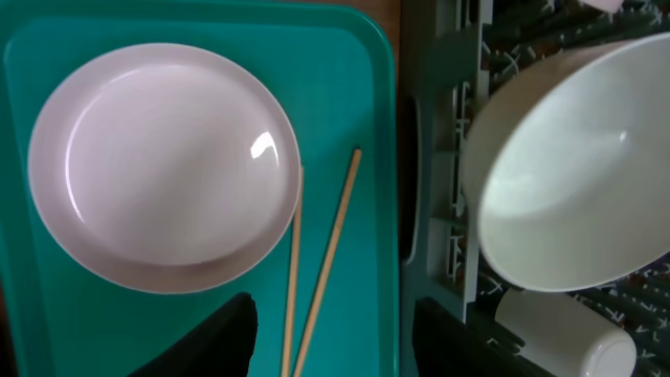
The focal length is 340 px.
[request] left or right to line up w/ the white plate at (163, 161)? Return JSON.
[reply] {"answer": "left"}
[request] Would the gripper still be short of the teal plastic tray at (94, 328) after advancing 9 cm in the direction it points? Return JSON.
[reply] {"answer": true}
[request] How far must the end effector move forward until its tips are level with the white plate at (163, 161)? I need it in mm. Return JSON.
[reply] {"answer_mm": 174}
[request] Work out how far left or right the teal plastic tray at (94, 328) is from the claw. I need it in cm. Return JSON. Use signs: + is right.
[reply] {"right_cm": -19.2}
